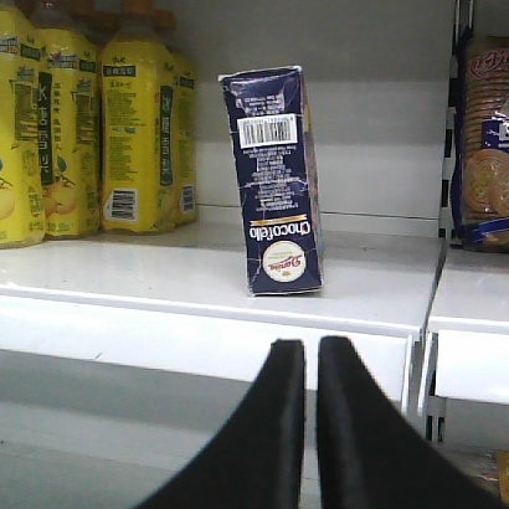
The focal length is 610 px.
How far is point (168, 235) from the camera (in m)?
0.569
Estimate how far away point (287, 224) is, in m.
0.326
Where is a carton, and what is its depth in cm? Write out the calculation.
Location: (265, 99)
Edge pixels: (260, 70), (292, 291)
Size in the image = √((292 − 260)² + (291 − 70)²) = 223 px
True size ≈ 11.9 cm
Depth = focal length × true size ÷ size in the image = 610 × 11.9 ÷ 223 = 32.6 cm
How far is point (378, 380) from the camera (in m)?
0.283
